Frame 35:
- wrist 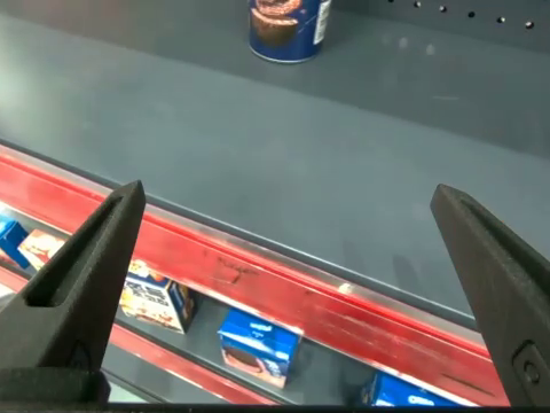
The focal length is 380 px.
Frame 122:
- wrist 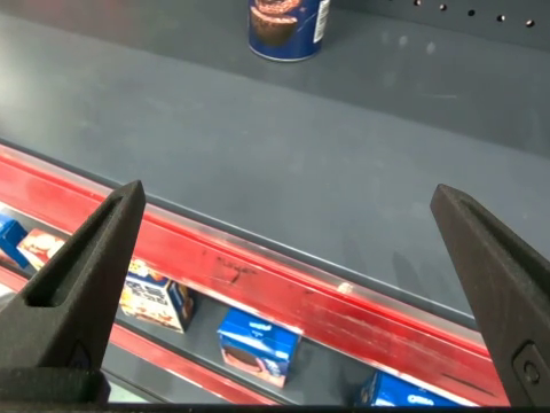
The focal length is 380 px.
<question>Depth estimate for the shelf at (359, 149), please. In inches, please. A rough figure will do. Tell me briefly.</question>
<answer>Maybe 11 in.</answer>
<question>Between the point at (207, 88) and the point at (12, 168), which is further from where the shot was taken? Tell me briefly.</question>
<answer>The more distant is the point at (207, 88).</answer>
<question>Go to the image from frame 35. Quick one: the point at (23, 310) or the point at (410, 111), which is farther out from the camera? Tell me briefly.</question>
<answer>The point at (410, 111) is more distant.</answer>
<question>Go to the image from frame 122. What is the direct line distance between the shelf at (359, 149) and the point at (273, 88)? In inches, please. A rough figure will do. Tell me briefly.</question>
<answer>~4 in</answer>
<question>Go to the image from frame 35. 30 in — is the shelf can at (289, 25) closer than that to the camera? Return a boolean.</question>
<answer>true</answer>
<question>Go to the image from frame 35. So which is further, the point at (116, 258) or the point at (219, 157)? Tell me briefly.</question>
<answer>The point at (219, 157) is further.</answer>
